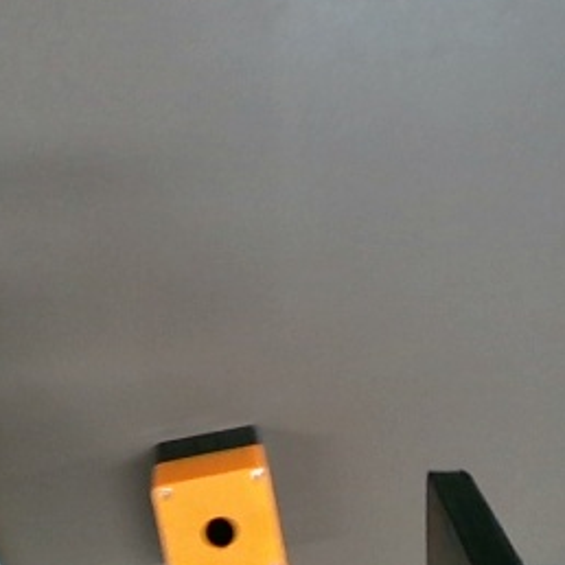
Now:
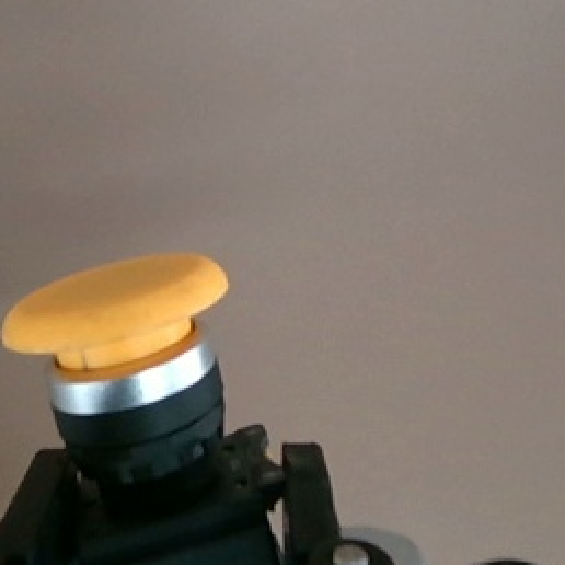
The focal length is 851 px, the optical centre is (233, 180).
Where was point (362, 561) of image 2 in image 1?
on the gripper
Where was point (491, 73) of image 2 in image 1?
out of view
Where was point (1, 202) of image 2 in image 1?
[427, 133]
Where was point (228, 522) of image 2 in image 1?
moved
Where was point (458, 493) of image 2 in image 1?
out of view
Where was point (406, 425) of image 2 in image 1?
out of view
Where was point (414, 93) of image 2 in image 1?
out of view
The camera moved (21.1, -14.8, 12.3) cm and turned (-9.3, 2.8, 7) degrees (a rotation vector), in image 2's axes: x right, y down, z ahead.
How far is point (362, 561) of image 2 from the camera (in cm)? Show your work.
Same point in image 1: it moves with the camera, so can't triangulate
Depth by eye ≈ 11.5 cm
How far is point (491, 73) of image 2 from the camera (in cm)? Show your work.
Same point in image 1: out of view, so can't triangulate
Depth by eye ≈ 44.7 cm
